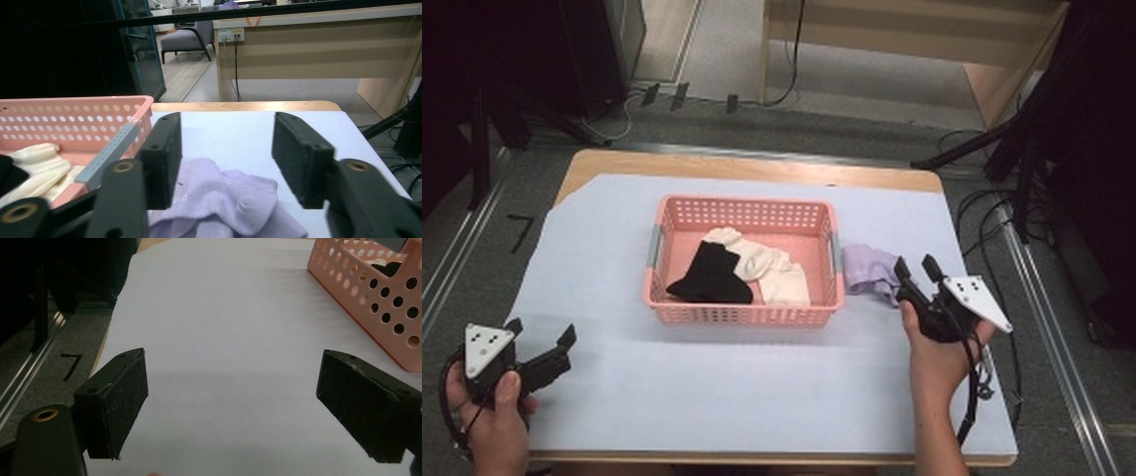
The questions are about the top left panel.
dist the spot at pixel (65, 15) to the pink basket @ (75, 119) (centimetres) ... 120.5
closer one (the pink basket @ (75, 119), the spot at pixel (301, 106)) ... pink basket @ (75, 119)
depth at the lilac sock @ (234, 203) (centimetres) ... 18.1
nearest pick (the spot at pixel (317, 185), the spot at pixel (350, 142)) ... spot at pixel (317, 185)
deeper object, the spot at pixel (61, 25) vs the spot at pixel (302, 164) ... spot at pixel (61, 25)
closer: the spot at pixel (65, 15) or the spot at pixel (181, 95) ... spot at pixel (65, 15)
